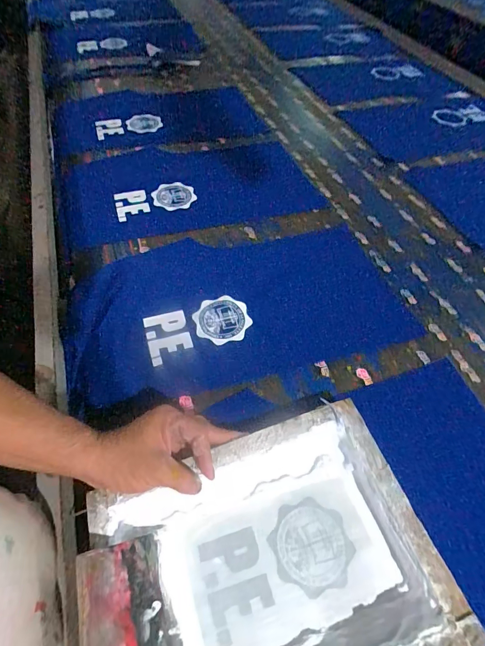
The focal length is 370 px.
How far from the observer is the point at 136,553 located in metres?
0.353

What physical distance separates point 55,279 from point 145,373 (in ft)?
0.772

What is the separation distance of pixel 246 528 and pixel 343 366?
0.257 m

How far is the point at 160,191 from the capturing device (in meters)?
0.754

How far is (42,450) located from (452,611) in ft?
1.352

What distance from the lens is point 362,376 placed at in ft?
1.776

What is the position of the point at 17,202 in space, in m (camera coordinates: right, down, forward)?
(-0.278, -0.149, 0.438)

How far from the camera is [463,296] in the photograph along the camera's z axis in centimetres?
66.4

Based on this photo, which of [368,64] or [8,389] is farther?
[368,64]

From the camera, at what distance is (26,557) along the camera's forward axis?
1.036 feet

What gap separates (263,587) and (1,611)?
0.778 ft

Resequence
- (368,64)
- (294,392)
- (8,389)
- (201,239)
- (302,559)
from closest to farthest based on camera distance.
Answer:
(8,389) < (302,559) < (294,392) < (201,239) < (368,64)

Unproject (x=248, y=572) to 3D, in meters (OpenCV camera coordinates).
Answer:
(0.005, 0.261, 0.388)

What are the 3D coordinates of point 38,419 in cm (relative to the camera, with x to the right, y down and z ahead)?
(-20.2, 9.5, 35.7)

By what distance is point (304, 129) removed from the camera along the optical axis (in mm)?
1077

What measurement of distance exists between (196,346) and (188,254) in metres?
0.212

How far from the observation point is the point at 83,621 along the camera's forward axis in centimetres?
29.6

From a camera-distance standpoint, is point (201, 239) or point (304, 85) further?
point (304, 85)

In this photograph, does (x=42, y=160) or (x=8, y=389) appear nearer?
(x=8, y=389)

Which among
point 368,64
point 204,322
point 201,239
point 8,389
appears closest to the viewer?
point 8,389

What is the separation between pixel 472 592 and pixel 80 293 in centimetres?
63.4

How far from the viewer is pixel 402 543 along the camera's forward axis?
0.384 metres

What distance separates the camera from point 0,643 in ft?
0.828
